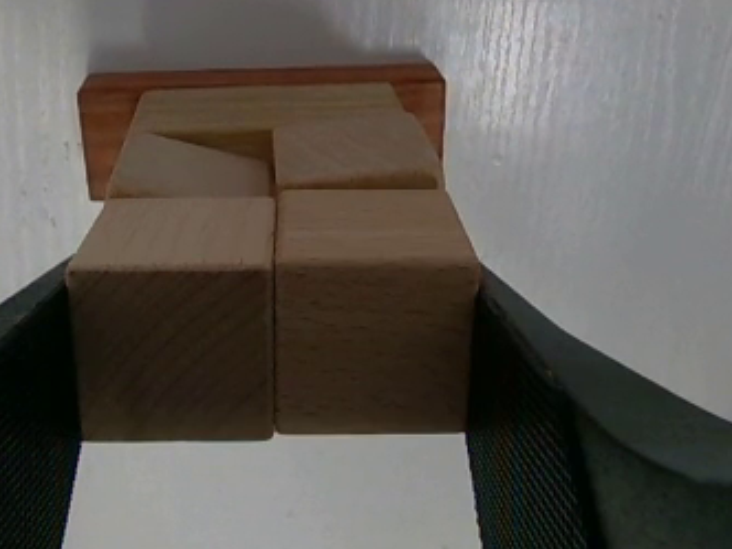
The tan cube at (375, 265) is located 1.1 inches from the end effector's fingertips.
